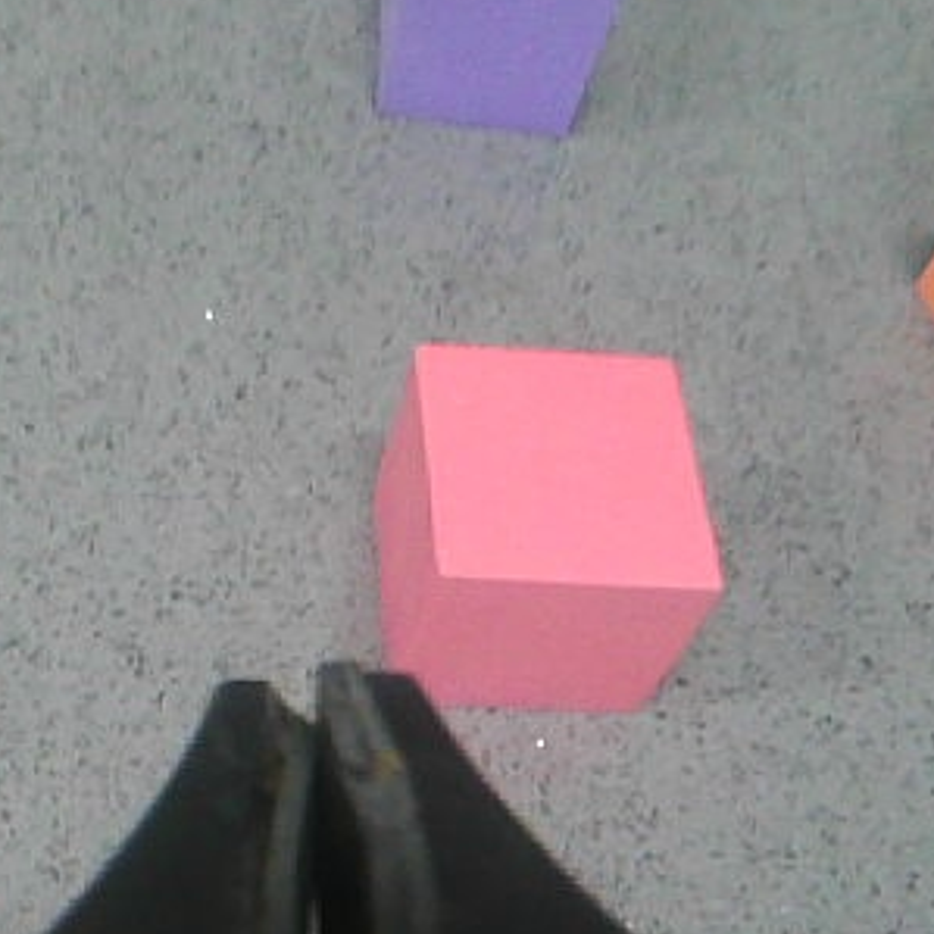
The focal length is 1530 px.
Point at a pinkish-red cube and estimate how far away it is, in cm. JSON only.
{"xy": [545, 538], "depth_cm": 31.5}
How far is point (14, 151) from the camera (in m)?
0.442
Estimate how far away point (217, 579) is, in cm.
36.8
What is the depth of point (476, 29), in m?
0.445
